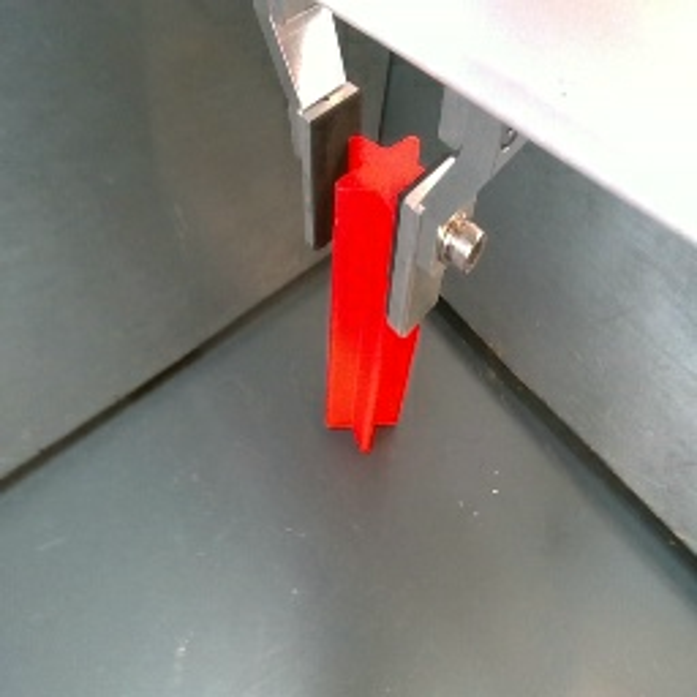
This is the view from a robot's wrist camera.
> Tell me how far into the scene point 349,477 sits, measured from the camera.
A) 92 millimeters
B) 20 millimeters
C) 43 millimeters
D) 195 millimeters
D
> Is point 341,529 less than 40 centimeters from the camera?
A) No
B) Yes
B
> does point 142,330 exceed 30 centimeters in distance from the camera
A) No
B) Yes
A
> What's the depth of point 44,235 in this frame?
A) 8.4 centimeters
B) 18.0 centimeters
B
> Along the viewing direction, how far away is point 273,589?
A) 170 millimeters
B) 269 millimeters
A
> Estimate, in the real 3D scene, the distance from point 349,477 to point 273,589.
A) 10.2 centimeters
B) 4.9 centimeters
B
